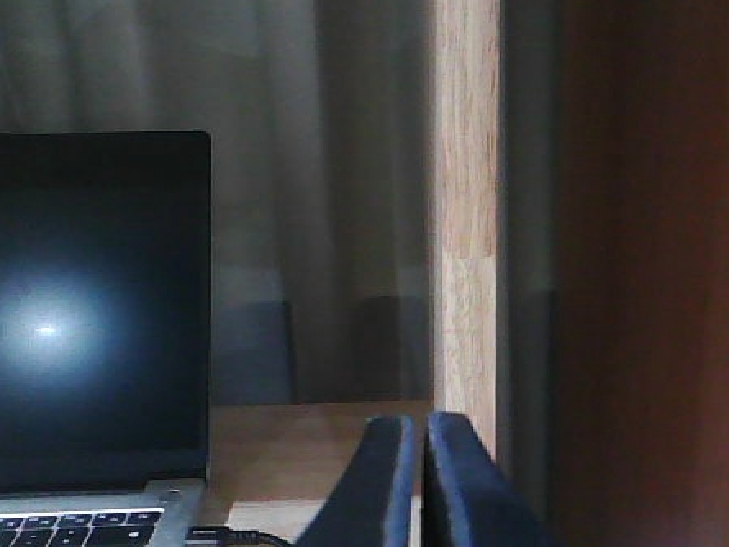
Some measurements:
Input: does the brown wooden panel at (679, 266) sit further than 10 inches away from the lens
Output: Yes.
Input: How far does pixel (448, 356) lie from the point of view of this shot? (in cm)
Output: About 27.6 centimetres.
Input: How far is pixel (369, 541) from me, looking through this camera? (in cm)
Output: About 8.1 centimetres from the camera.
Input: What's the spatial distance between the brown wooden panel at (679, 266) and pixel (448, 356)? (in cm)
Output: ~25.9 centimetres
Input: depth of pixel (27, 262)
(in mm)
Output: Depth: 514 millimetres.
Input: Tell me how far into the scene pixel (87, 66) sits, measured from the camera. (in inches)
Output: It's 24.8 inches away.
